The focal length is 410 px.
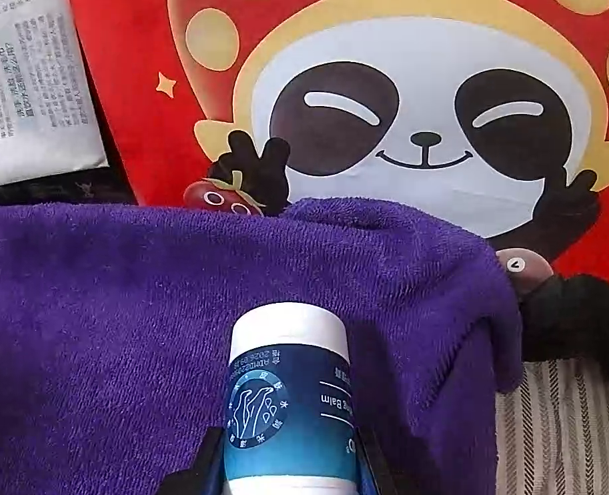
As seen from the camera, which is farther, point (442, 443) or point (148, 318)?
point (148, 318)

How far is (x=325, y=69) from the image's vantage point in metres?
0.110

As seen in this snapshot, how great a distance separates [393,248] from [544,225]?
61 mm

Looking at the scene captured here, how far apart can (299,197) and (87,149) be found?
0.088 m

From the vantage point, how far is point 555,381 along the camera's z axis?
13.9cm

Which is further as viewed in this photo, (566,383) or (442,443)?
(566,383)

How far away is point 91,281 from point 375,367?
11.4 centimetres

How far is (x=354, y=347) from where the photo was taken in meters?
0.129

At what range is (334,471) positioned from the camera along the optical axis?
0.083 metres

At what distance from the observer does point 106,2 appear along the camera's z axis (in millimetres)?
104

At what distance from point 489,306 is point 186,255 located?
101 mm

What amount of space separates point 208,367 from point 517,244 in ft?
0.401

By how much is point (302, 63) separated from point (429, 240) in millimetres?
65

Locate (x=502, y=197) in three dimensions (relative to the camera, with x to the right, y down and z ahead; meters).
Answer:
(0.066, -0.020, 0.127)

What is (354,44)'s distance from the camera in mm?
103

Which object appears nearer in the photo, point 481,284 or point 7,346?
point 481,284

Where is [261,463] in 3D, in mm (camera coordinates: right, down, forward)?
(-10, 48, 84)

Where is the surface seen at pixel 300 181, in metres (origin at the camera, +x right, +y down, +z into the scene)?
(-0.001, -0.022, 0.137)

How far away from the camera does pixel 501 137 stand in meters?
0.113

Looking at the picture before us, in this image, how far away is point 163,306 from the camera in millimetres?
146

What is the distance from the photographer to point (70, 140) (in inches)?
5.66
